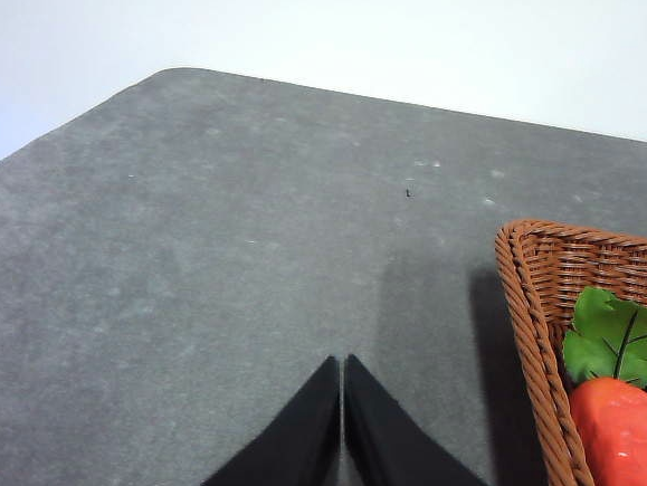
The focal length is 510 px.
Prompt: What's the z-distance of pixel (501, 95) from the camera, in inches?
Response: 27.7 inches.

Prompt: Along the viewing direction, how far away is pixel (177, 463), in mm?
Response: 232 millimeters.

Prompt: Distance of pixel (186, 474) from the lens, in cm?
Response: 22.8 centimeters.

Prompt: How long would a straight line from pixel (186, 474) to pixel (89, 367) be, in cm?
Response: 8.5 centimeters.

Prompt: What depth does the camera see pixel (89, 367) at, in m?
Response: 0.273 meters.

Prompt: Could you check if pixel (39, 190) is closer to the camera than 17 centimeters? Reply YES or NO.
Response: NO.

